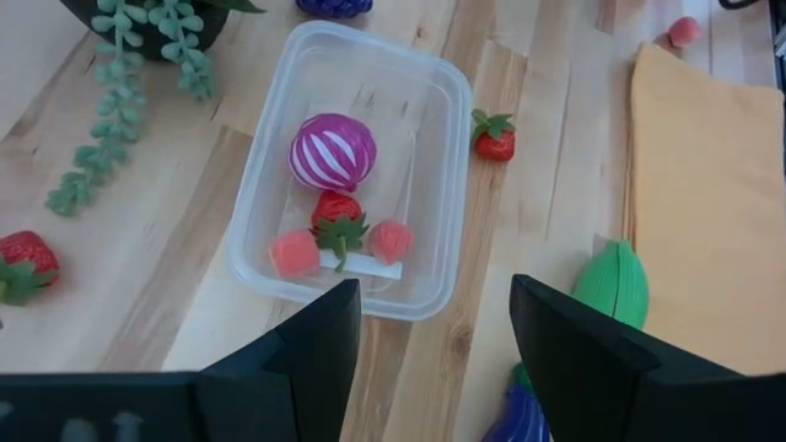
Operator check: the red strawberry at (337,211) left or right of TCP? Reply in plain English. For the red strawberry at (337,211), it's left.
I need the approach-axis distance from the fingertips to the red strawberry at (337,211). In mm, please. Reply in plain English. 128 millimetres forward.
